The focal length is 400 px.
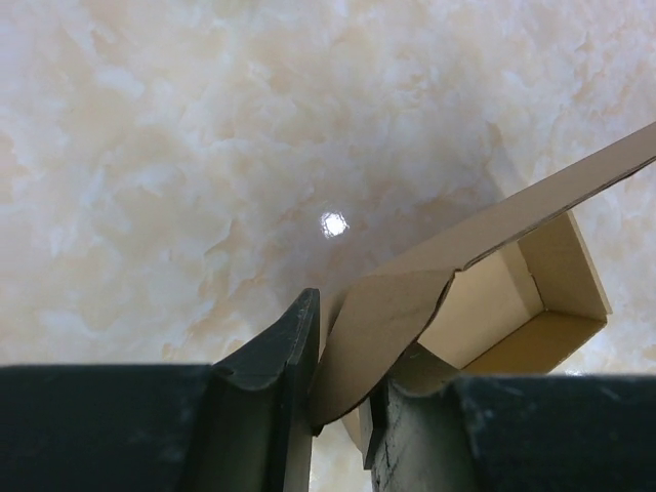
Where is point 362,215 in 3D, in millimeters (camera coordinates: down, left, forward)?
(-20, -19, 266)

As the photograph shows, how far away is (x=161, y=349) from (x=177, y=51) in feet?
0.569

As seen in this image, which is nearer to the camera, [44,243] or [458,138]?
[44,243]

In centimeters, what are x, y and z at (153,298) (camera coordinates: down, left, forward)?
(2.9, 10.0, 22.1)

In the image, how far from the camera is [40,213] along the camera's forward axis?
8.14 inches

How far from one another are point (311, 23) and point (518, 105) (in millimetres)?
174

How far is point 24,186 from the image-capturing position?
205 mm

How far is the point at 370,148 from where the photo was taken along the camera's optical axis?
27.2 centimetres

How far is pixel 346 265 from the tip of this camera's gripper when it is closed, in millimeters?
110

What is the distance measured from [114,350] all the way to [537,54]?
37.7 centimetres

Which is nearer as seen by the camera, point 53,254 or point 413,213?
point 53,254

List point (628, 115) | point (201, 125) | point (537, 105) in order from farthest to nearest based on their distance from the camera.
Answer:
point (628, 115), point (537, 105), point (201, 125)

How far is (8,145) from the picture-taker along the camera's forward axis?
205 millimetres

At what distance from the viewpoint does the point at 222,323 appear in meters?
0.232

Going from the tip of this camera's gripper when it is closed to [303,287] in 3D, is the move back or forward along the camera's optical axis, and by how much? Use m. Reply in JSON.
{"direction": "forward", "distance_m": 0.099}

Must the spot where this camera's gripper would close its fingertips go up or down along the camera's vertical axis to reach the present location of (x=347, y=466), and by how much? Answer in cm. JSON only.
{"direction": "down", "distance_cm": 11.8}

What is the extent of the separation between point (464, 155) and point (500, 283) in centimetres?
9.8

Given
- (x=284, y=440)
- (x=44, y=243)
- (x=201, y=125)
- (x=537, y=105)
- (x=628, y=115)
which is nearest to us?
(x=284, y=440)

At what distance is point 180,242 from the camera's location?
228mm

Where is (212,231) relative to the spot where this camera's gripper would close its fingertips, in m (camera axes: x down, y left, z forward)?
(-0.028, 0.071, 0.085)

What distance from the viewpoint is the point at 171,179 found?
0.229 meters

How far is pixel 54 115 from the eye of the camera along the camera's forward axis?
21.3 centimetres

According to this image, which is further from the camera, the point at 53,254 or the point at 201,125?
the point at 201,125

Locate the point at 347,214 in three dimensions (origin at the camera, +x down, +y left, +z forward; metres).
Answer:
(-0.021, -0.010, 0.262)

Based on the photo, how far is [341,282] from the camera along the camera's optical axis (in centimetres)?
25.7

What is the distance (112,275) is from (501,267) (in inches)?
10.01

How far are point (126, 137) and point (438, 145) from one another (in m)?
0.204
